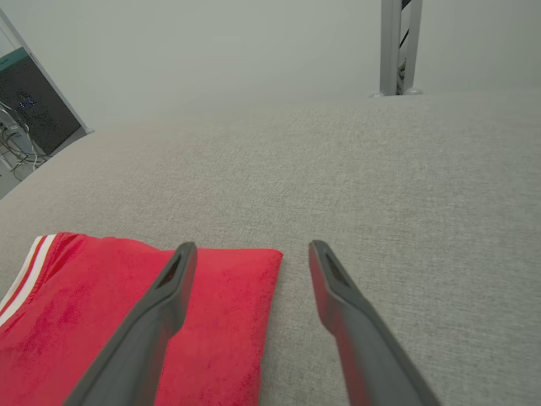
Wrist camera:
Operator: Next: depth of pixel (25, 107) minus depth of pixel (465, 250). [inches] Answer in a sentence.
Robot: Pixel (25, 107) sits 43.0 inches further back.
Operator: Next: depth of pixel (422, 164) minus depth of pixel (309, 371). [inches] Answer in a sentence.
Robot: Pixel (422, 164) sits 3.7 inches further back.
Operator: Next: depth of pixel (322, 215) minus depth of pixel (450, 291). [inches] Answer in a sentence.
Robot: Pixel (322, 215) sits 2.5 inches further back.
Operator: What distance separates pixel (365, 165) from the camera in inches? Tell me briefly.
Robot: 10.0 inches or so.
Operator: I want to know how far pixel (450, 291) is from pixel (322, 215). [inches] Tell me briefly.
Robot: ~3.8 inches
